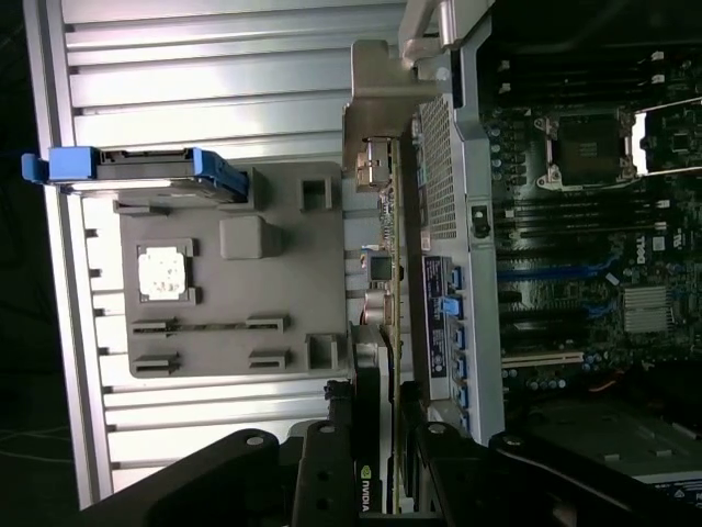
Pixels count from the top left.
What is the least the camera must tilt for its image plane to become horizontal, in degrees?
2
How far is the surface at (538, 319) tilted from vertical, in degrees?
89
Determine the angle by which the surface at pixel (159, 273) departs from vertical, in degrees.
89
